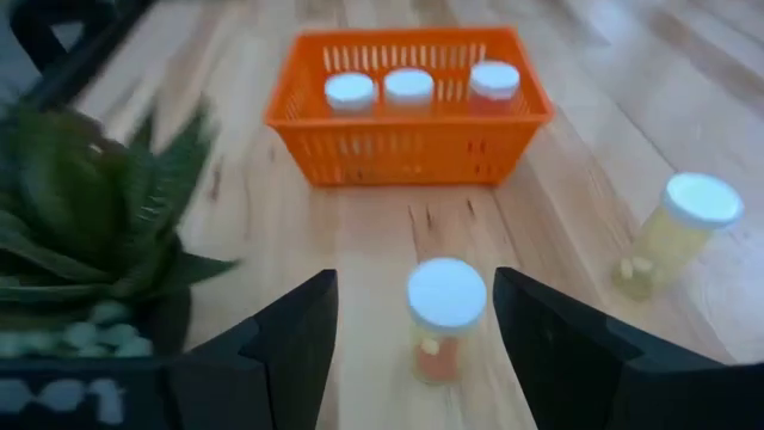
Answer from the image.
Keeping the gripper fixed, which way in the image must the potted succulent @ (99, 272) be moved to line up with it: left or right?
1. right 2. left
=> 1
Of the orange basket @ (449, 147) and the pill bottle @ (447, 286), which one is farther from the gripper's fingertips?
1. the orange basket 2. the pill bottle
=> 1
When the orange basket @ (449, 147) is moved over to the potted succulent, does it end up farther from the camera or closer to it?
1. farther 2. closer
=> 2
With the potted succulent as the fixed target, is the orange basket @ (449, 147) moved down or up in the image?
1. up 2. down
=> 2
